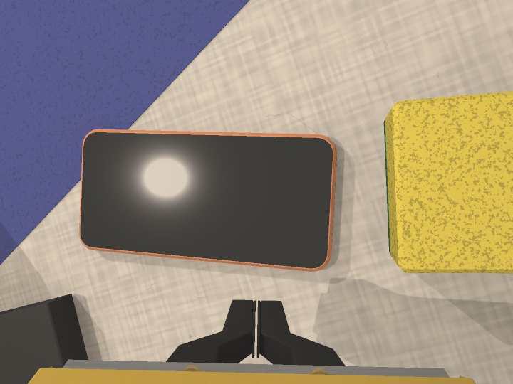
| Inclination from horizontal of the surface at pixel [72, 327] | 90 deg |
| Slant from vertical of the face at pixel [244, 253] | 90 deg |
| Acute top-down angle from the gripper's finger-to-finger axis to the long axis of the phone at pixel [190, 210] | 2 deg |
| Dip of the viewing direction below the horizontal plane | 78 deg |
